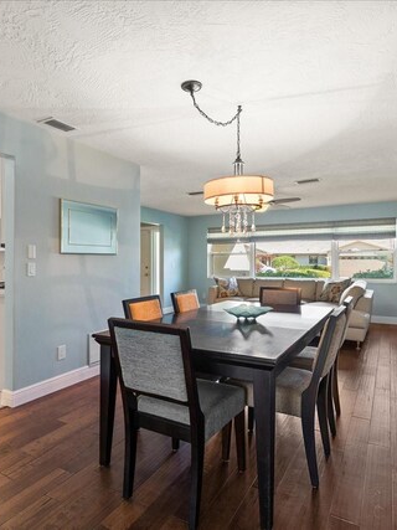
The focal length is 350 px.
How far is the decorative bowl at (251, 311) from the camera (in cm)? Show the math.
Opposite edges: (224, 309), (272, 309)
Real size ≈ 33.6 cm
Apparent size = 272 - 224 = 48 px
Distance = focal length * real size / apparent size = 350 * 33.6 / 48 = 245.0 cm
